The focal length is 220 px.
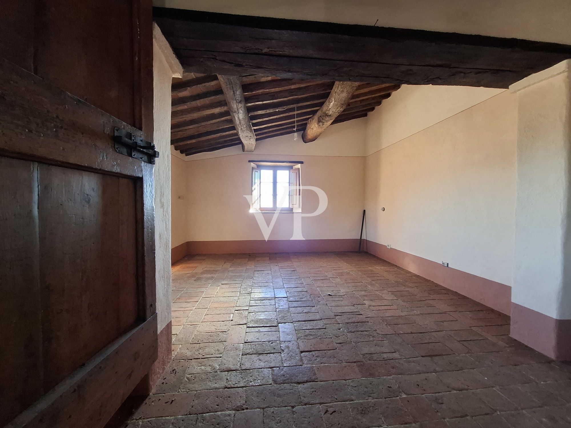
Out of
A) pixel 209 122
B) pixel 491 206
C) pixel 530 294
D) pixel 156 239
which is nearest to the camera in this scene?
pixel 156 239

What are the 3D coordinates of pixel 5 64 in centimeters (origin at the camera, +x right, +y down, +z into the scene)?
(-72, -38, 56)

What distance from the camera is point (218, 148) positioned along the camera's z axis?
16.7ft

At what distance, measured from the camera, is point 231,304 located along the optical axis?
2619 millimetres

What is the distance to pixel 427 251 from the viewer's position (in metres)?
3.45

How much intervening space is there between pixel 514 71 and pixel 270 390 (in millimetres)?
2938

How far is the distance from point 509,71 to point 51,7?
275 centimetres

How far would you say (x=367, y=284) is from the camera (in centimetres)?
325

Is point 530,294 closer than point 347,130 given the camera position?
Yes

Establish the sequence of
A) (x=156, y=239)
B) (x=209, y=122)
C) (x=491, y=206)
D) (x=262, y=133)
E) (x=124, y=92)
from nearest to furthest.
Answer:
1. (x=124, y=92)
2. (x=156, y=239)
3. (x=491, y=206)
4. (x=209, y=122)
5. (x=262, y=133)

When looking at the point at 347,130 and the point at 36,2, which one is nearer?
the point at 36,2

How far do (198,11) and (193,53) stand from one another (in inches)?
10.9

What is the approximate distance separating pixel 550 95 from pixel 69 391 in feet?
10.7

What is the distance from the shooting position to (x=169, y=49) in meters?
1.41

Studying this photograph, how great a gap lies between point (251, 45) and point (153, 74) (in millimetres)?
634

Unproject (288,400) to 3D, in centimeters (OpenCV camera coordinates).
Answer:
(2, 114, 132)

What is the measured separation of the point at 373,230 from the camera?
5.14 meters

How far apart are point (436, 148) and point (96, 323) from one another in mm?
4121

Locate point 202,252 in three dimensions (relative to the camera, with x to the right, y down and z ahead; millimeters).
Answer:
(-2027, 949, 5312)

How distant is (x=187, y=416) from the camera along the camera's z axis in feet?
4.01

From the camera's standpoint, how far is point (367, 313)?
239 cm

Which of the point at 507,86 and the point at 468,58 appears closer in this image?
the point at 468,58

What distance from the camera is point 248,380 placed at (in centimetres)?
147
